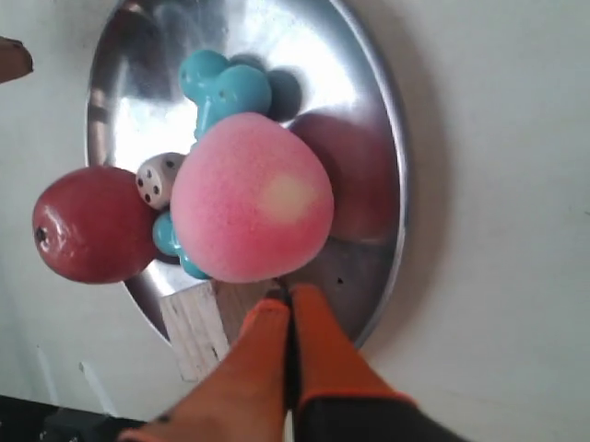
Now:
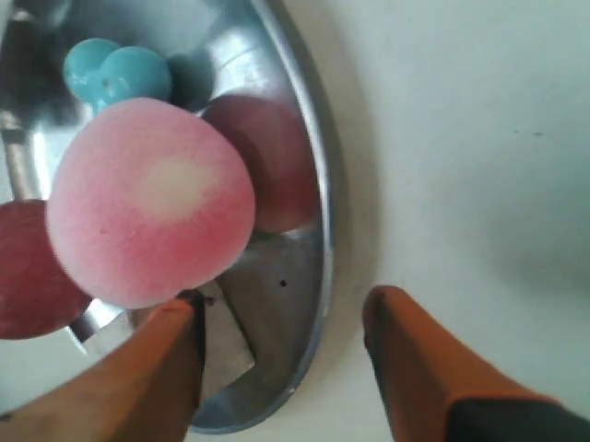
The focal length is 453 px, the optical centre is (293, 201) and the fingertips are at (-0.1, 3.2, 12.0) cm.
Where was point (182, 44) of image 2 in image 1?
[283, 64]
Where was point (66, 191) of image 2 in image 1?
[201, 185]
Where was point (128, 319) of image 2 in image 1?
[212, 288]
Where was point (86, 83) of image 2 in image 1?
[200, 87]
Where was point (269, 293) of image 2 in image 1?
[327, 287]
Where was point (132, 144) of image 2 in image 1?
[258, 158]
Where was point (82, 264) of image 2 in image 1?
[204, 245]
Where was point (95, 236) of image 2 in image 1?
[222, 225]
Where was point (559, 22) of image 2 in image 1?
out of view
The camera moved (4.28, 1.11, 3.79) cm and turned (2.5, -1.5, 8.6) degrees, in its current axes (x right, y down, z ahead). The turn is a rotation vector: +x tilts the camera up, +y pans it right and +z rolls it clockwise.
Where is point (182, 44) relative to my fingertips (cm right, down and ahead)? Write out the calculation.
Same point in image 1: (283, 64)
Lens distortion: small
Corrected for the turn = (283, 64) rotated by (-2.5, 1.5, -8.6) degrees = (276, 87)
Disparity in x = 276 − 182 = 94 px
Pixels from centre = 276 − 293 = -17 px
Depth = (focal length × move right − pixels from centre × move ahead) / disparity = (453 × 4.28 − (-17) × 3.79) / 94 = (1938.84 − (-64.43)) / 94 = 2003.27 / 94 = 21.3 cm
Right of the camera = (x − centre x) × depth / focal length = (182 − 293) × 21.3 / 453 = -5.2 cm
Down from the camera = (y − centre y) × depth / focal length = (44 − 201) × 21.3 / 453 = -7.4 cm
Offset = (right, down, depth) − fingertips = (-5.2, -7.4, 21.3) − (-0.1, 3.2, 12.0) = (-5.1, -10.6, 9.3) cm
Between the fingers? no
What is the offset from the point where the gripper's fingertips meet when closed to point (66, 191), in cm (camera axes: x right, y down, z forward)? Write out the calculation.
Same point in image 1: (201, 185)
Lens distortion: small
Corrected for the turn = (201, 185) rotated by (-2.5, 1.5, -8.6) degrees = (213, 218)
Disparity in x = 213 − 66 = 147 px
Pixels from centre = 213 − 293 = -80 px
Depth = (focal length × move right − pixels from centre × move ahead) / disparity = (453 × 4.28 − (-80) × 3.79) / 147 = (1938.84 − (-303.2)) / 147 = 2242.04 / 147 = 15.3 cm
Right of the camera = (x − centre x) × depth / focal length = (66 − 293) × 15.3 / 453 = -7.7 cm
Down from the camera = (y − centre y) × depth / focal length = (191 − 201) × 15.3 / 453 = -0.3 cm
Offset = (right, down, depth) − fingertips = (-7.7, -0.3, 15.3) − (-0.1, 3.2, 12.0) = (-7.6, -3.5, 3.3) cm
Between the fingers? no
